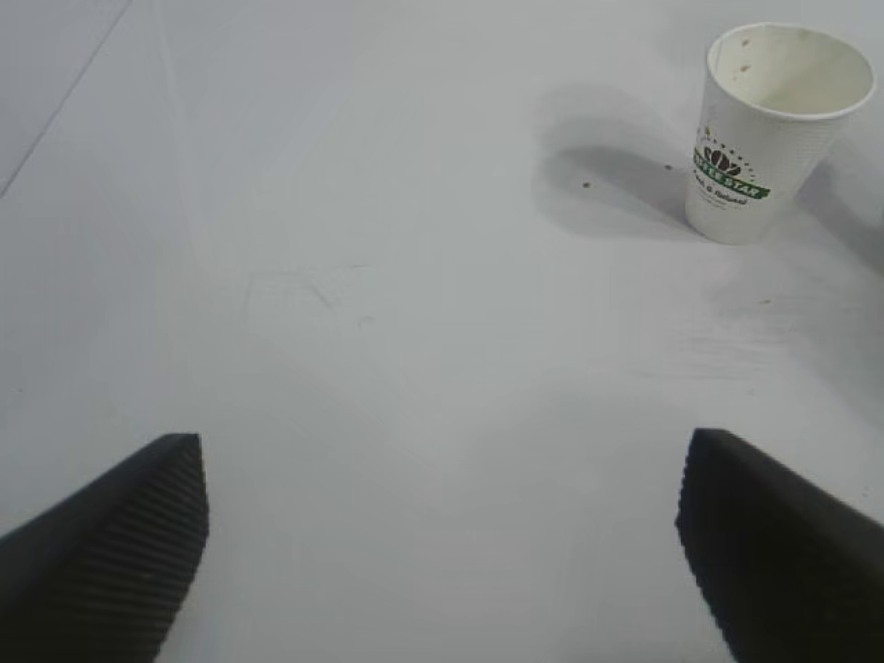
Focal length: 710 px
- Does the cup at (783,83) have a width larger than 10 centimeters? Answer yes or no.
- no
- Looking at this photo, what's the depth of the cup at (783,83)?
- About 42.6 centimeters.
